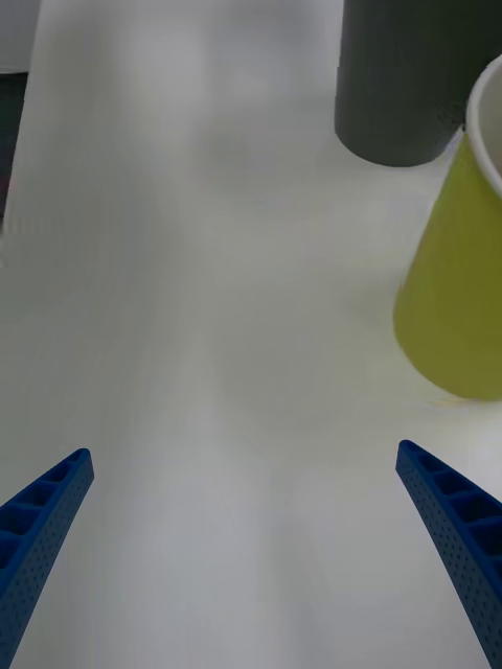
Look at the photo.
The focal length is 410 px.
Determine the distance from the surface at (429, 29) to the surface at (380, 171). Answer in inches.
7.2 in
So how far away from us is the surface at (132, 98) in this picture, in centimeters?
61.0 cm
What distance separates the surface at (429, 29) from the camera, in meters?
0.371 m
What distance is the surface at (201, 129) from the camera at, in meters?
0.579 m
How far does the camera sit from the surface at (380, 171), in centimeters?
54.4 cm
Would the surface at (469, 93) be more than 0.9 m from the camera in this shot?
nope
